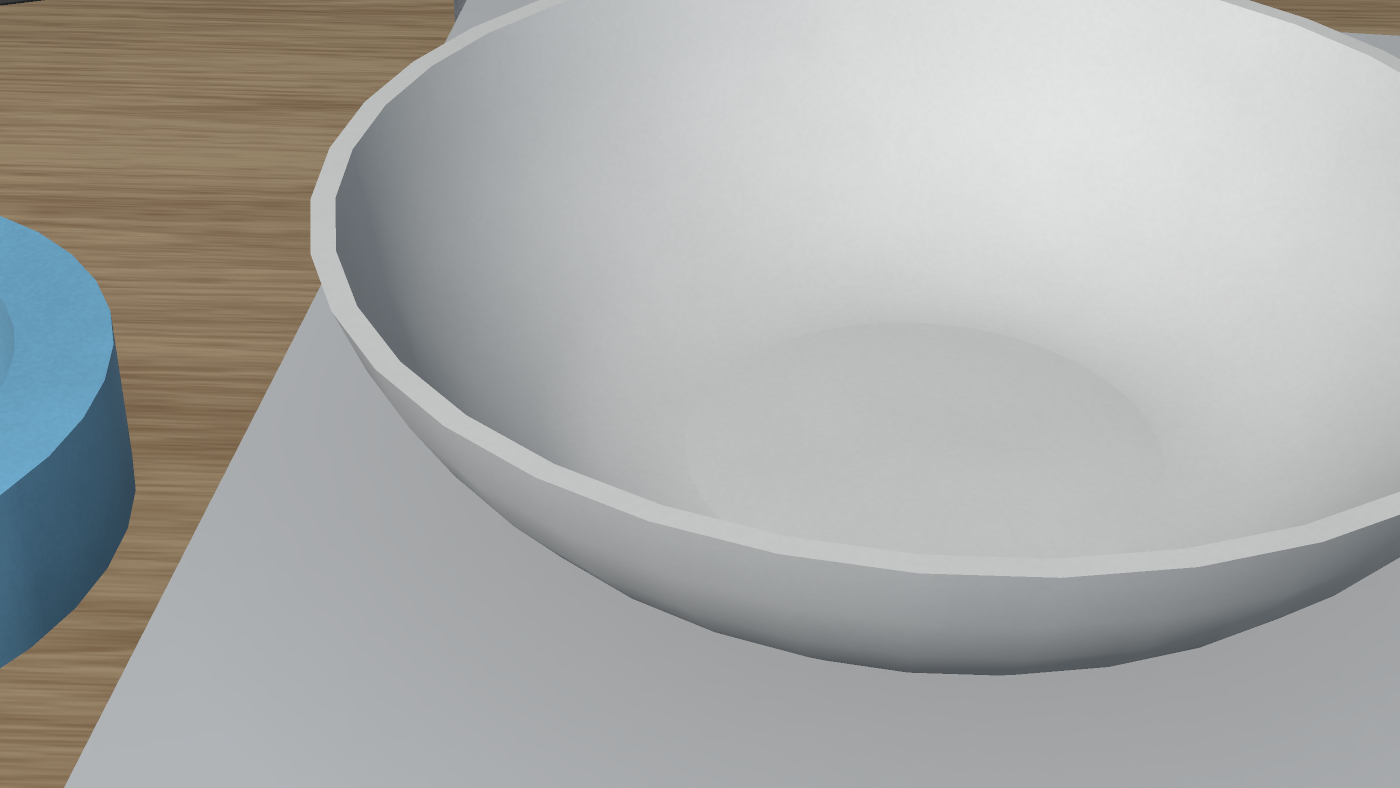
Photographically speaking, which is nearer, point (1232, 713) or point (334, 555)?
point (1232, 713)

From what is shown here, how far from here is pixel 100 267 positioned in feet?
1.207

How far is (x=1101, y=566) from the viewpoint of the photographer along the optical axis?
218 mm

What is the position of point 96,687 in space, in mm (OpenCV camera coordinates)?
(-75, 36, 282)

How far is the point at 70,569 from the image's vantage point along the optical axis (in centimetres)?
29.2

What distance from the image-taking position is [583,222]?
0.326 meters

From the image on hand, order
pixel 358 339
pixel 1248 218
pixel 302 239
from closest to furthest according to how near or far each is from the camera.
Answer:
1. pixel 358 339
2. pixel 1248 218
3. pixel 302 239

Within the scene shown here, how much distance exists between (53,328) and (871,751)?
12.7 cm

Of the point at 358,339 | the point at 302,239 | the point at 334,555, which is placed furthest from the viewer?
the point at 302,239

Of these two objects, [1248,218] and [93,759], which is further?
[1248,218]

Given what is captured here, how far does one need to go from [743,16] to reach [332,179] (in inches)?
3.36

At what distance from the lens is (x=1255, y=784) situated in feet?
0.837

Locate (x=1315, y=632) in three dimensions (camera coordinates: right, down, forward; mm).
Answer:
(75, 29, 278)

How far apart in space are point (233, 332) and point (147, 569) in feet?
0.196

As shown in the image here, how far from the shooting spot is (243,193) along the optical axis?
389mm

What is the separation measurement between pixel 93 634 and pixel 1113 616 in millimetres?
136

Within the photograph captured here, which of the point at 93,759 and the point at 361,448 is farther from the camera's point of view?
the point at 361,448

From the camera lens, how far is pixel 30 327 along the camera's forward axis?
307 mm

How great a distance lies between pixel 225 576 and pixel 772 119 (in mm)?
112

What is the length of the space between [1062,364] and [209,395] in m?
0.125

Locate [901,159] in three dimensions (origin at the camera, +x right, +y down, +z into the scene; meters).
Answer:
(0.031, -0.036, 0.345)

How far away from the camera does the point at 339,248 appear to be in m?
0.269

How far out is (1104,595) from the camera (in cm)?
22.1
